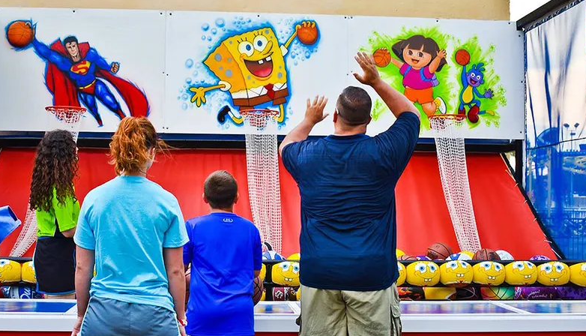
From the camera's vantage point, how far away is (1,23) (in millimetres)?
6515

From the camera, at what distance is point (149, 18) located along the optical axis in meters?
6.70

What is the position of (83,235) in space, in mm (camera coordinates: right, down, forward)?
(-816, 261, 2362)

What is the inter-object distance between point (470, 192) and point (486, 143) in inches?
29.7

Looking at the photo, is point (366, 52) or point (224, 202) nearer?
point (224, 202)

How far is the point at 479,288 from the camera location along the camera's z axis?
18.3 ft

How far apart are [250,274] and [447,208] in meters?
4.21

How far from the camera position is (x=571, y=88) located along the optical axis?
6.42m

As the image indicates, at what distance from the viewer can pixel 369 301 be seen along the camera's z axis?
9.07ft

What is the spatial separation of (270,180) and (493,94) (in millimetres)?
2812

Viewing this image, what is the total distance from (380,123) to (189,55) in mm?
2253

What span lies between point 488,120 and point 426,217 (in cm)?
137

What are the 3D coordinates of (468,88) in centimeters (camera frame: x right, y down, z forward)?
(199, -91, 712)

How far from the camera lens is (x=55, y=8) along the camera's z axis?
667 cm

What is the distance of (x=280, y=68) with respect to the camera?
6.84 meters

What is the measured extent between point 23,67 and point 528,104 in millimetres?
5648

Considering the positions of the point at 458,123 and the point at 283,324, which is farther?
the point at 458,123

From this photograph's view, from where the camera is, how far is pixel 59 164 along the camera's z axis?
388cm

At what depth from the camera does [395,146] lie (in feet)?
9.24

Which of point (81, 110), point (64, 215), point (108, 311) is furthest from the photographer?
point (81, 110)

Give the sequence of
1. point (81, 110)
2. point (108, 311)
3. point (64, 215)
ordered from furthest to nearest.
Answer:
point (81, 110), point (64, 215), point (108, 311)

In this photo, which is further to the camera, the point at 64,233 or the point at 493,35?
the point at 493,35

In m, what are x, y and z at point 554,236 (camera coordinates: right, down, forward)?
(2.77, 0.73, 6.68)
